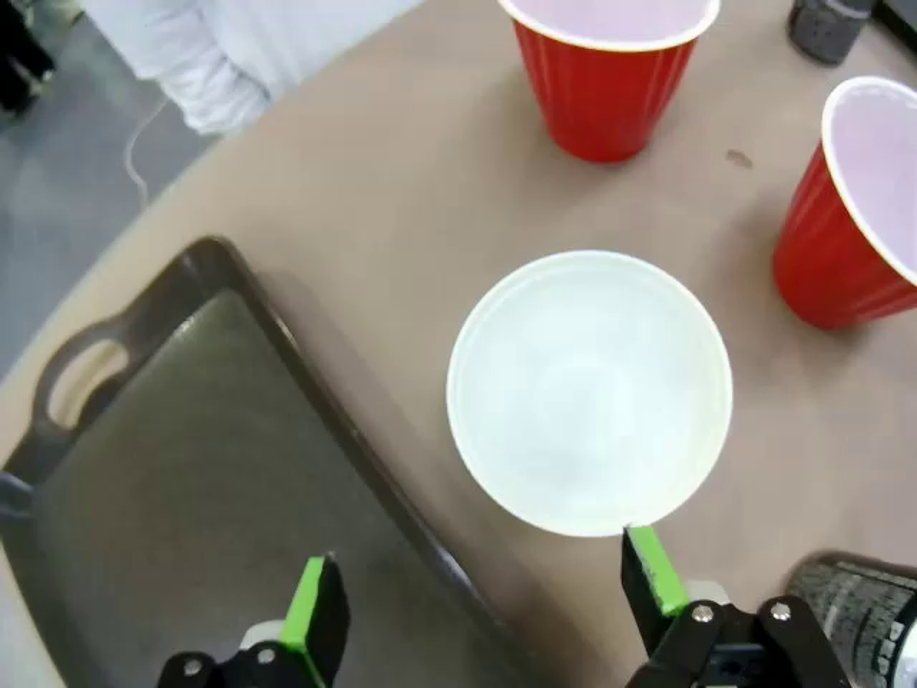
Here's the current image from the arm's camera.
How wide is the bowl from the gripper's point of view? (in cm) Roughly is fine. Format: JSON
=> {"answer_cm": 11}
how far away is the bowl from the camera in this shot
(in cm) Roughly is fine. Format: JSON
=> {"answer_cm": 22}
